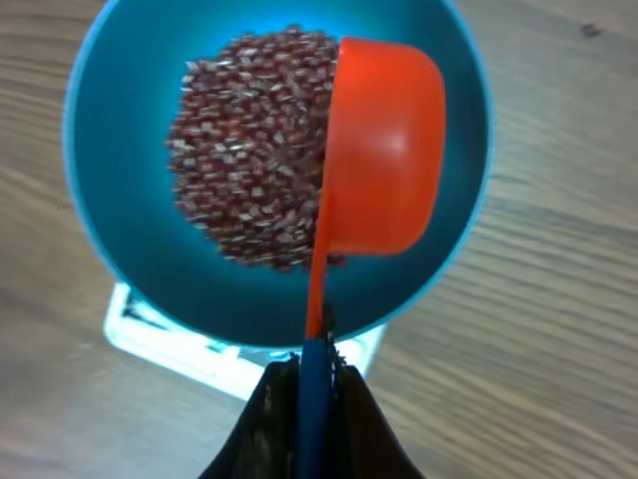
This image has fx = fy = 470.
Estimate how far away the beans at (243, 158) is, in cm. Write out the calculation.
Actual size ~ 11.4 cm
Opposite edges: (231, 260), (259, 34)
Apparent size = sqrt((259 - 231)**2 + (260 - 34)**2) = 228 px
Distance = focal length * actual size / apparent size = 470 * 11.4 / 228 = 23.5 cm
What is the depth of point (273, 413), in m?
0.07
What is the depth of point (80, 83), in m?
0.18
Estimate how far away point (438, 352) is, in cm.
27.9
